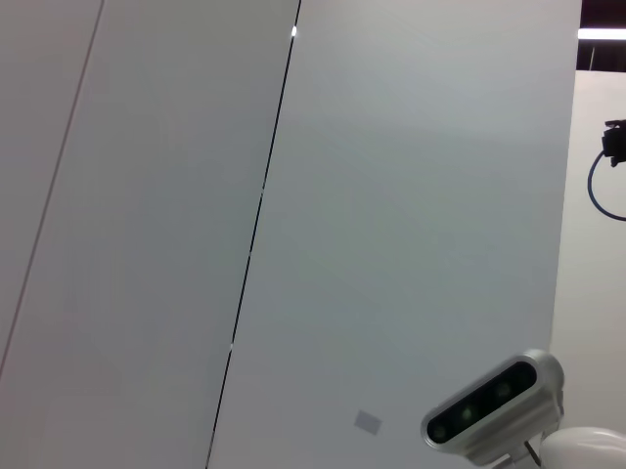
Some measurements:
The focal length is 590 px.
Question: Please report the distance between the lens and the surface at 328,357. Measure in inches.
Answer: 30.0 in.

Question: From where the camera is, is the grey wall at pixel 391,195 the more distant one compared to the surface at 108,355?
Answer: Yes.

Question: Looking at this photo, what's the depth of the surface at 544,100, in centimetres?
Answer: 77.4 cm.

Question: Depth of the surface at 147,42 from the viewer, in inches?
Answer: 21.5 in.

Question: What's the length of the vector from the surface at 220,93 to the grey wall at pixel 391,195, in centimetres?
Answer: 26.0 cm.

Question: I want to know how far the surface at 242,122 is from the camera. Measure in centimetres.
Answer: 74.0 cm.

